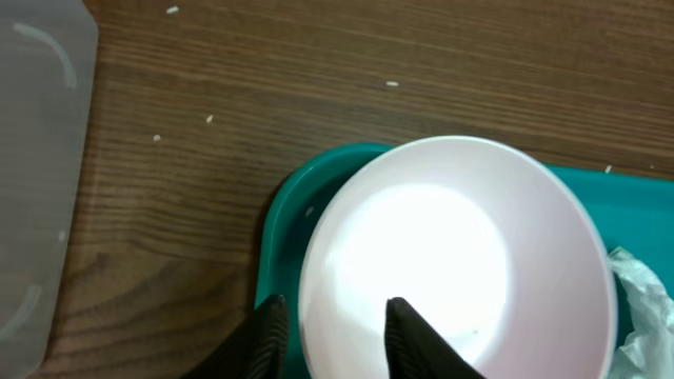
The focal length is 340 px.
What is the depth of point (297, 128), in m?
0.18
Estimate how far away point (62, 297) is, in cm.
14.8
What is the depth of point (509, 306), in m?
0.16
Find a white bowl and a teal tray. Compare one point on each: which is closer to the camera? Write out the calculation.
White bowl: pixel (457, 231), depth ≈ 16.3 cm
Teal tray: pixel (628, 201), depth ≈ 19.2 cm
Comparison: 16.3 < 19.2
Answer: white bowl
